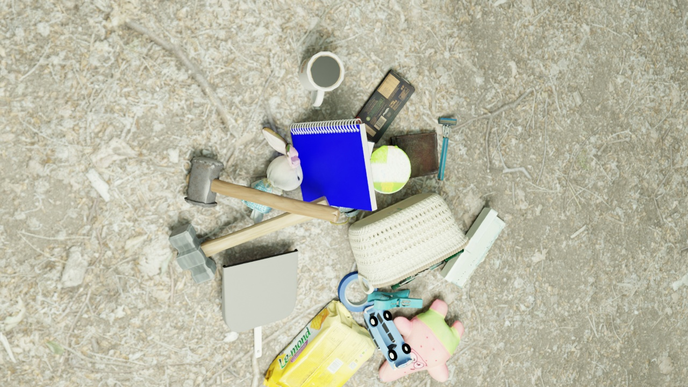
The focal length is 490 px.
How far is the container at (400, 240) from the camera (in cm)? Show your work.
Edges: (355, 262), (453, 215)
Actual size: about 23.2 cm
Apparent size = sqrt((453 - 355)^2 + (262 - 215)^2) = 109 px
Distance = focal length * actual size / apparent size = 490 * 23.2 / 109 = 104.3 cm
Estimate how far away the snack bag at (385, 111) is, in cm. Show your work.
Edges: (409, 83), (368, 140)
Actual size: about 15.4 cm
Apparent size = sqrt((409 - 368)^2 + (140 - 83)^2) = 70 px
Distance = focal length * actual size / apparent size = 490 * 15.4 / 70 = 107.8 cm
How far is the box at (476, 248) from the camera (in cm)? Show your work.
Edges: (497, 211), (450, 282)
Actual size: about 20.1 cm
Apparent size = sqrt((497 - 450)^2 + (282 - 211)^2) = 85 px
Distance = focal length * actual size / apparent size = 490 * 20.1 / 85 = 115.9 cm
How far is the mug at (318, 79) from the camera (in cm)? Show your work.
Edges: (302, 63), (322, 102)
Actual size: about 8.9 cm
Apparent size = sqrt((322 - 302)^2 + (102 - 63)^2) = 44 px
Distance = focal length * actual size / apparent size = 490 * 8.9 / 44 = 99.1 cm
